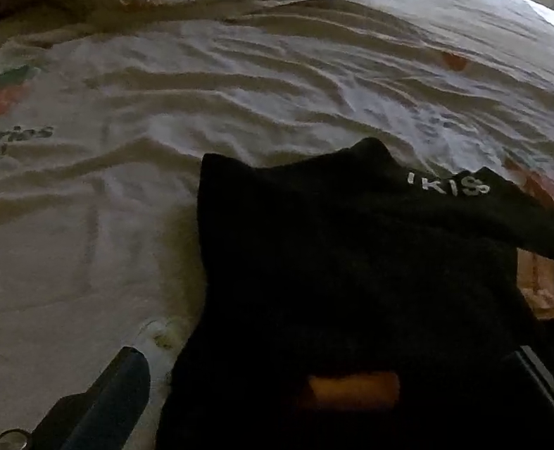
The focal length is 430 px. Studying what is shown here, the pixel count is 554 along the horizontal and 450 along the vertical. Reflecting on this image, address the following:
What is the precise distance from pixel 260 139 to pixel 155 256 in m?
0.152

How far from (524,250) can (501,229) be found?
27 mm

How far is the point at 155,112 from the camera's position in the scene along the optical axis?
0.376 meters

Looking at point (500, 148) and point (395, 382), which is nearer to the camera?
point (395, 382)

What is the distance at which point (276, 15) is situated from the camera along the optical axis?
545 millimetres

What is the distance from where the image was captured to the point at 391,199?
0.331m

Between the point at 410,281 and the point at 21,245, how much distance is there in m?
0.263

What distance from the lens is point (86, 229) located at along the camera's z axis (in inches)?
10.92

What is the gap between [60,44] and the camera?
1.459 ft

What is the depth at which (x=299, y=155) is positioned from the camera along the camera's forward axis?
14.41 inches

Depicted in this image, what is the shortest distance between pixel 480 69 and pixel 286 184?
431 mm

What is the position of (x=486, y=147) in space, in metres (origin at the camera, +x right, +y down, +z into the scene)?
(0.233, -0.089, 0.443)

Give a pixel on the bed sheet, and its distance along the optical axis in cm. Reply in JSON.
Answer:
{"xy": [77, 223], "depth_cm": 27.9}

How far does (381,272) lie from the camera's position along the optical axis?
27.6 cm

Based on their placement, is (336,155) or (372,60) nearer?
(336,155)

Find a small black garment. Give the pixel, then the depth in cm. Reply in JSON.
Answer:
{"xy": [359, 294], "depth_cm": 25.7}

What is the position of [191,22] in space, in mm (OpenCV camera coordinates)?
(-117, -265, 519)

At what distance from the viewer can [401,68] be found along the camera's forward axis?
52.3 centimetres
